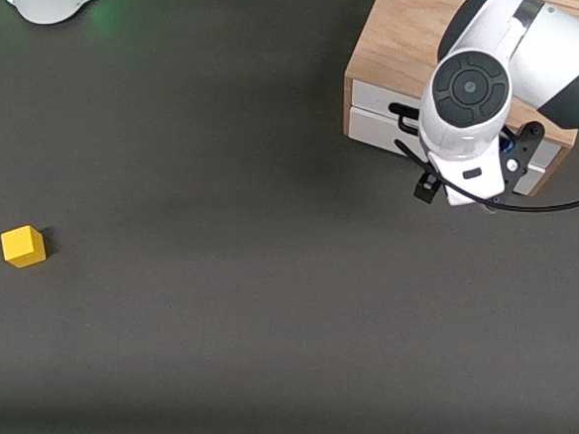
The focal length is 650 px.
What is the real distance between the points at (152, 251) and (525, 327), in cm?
62.4
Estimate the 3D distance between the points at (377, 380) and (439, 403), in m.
0.100
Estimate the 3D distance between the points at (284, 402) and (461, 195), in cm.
47.8
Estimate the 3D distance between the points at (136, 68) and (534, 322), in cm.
83.6
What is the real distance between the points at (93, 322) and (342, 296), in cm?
40.8
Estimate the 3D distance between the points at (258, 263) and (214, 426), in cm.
26.6
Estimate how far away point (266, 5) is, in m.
1.250
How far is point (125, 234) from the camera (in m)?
1.111
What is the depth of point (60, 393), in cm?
101.6
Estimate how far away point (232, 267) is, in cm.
108.3
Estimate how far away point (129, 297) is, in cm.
107.0
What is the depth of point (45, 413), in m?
1.004
